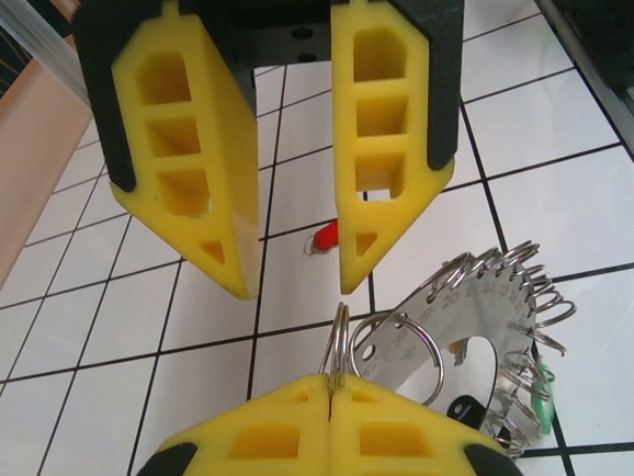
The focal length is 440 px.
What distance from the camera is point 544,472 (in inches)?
8.78

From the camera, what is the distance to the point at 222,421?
0.071 m

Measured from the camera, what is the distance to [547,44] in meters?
0.402

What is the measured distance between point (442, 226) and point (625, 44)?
8.60 inches

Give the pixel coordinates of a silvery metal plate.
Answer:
(491, 324)

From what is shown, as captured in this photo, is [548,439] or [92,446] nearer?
[548,439]

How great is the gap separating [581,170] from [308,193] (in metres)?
0.231

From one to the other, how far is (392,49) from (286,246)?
0.311 m

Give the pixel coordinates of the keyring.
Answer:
(338, 340)

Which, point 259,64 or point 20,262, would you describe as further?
point 20,262

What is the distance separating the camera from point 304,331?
33.5 cm

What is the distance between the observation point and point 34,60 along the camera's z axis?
748 mm

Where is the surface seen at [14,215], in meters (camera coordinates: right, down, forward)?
(-0.450, -0.033, 0.648)

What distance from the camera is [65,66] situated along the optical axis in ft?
2.546

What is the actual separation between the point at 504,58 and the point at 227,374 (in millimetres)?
387

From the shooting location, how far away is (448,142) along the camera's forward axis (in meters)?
0.091

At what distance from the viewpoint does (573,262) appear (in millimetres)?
278

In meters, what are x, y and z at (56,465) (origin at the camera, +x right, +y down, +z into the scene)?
(-0.218, 0.190, 0.363)

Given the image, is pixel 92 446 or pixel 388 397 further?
pixel 92 446
